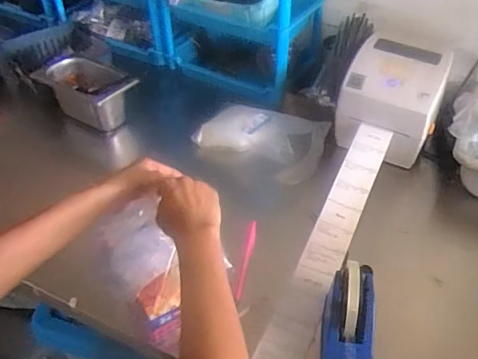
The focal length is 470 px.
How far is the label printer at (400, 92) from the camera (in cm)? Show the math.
Endpoints: (424, 46), (386, 162)
Real size ≈ 23.8 cm
Size in the image = √((424 − 386)² + (162 − 46)²) = 122 px
Distance = focal length × real size ÷ size in the image = 470 × 23.8 ÷ 122 = 91.7 cm
